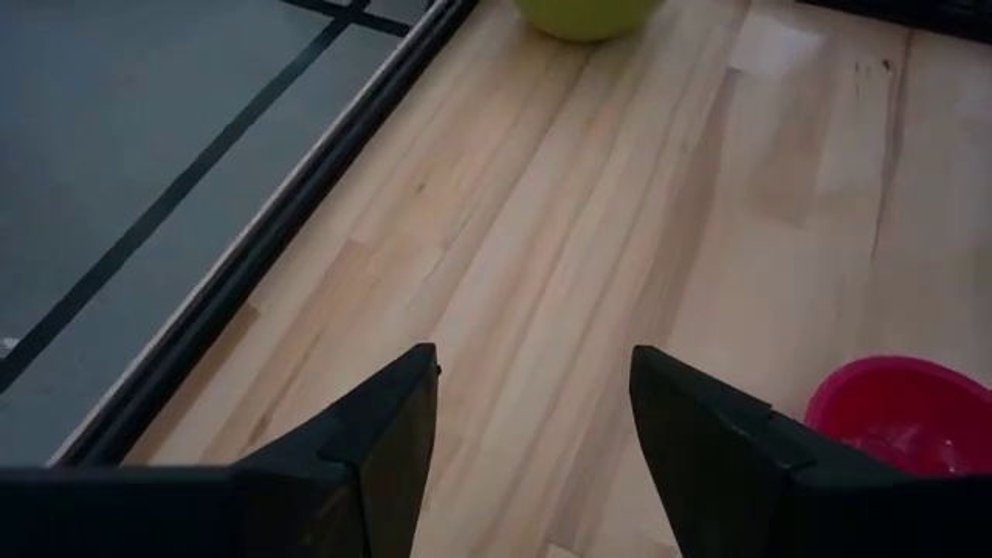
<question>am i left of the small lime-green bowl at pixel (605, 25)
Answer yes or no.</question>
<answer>Yes</answer>
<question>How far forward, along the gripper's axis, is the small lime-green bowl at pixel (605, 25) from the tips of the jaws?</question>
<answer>~39.8 cm</answer>
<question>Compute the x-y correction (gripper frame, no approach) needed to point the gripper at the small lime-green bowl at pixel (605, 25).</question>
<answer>Right 8.2 cm; up 12.0 cm</answer>
